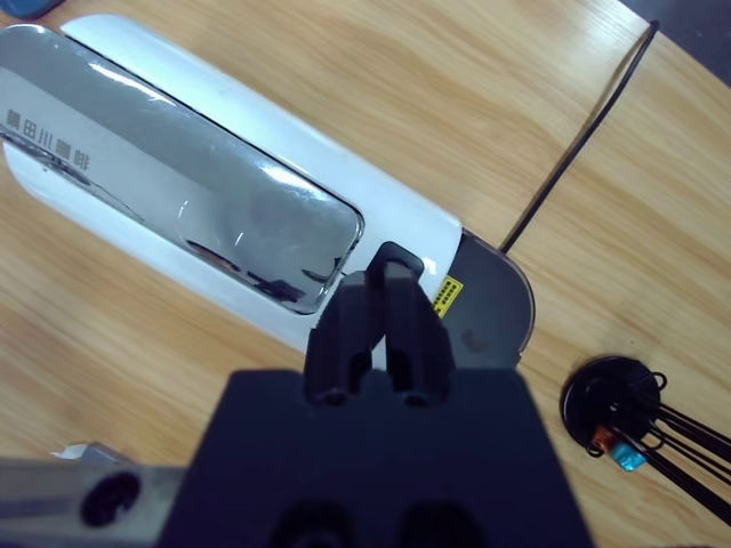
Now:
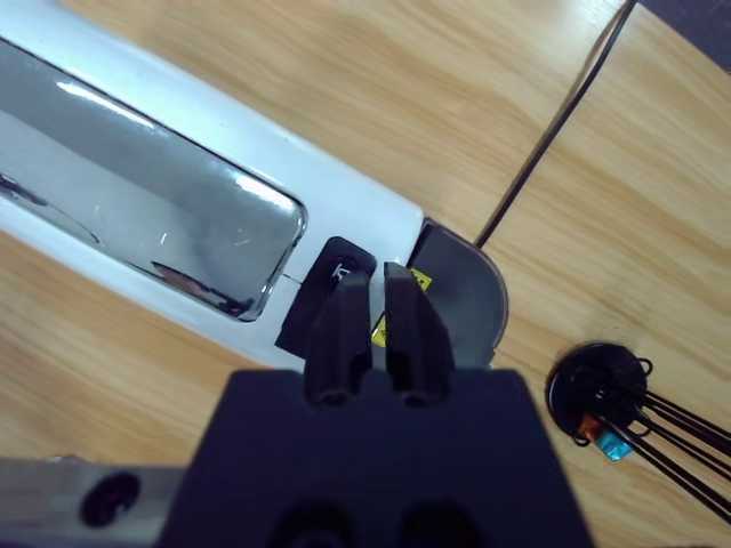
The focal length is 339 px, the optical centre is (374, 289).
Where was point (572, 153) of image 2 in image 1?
[592, 171]
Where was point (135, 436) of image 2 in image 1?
[161, 428]
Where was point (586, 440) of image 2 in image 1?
[600, 450]
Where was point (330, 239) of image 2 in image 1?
[384, 243]
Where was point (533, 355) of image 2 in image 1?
[549, 365]
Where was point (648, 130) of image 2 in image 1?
[666, 152]
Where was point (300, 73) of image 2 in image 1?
[336, 90]
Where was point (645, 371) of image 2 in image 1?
[659, 385]
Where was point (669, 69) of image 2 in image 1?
[688, 94]
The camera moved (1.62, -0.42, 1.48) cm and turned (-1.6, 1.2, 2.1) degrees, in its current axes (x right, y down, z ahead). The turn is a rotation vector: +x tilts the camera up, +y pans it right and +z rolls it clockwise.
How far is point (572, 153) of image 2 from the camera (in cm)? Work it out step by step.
Match in image 1: (592, 171)
Lens distortion: small
Without the rotation = (592, 171) rotated by (1.6, -1.2, -2.1) degrees = (580, 154)
Parallax in x = 580 - 572 = 8 px, too small to triangulate
Depth: about 33.8 cm
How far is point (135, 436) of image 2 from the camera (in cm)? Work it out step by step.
Match in image 1: (161, 428)
Lens distortion: small
Without the rotation = (161, 428) rotated by (1.6, -1.2, -2.1) degrees = (159, 427)
Parallax in x = 159 - 135 = 24 px
Pixels from centre = 159 - 374 = -215 px
Depth = (focal length * move right - pixels from centre * move ahead) / parallax = (339 * 1.62 - (-215) * 1.48) / 24 = (549.18 - (-318.2)) / 24 = 867.38 / 24 = 36.1 cm
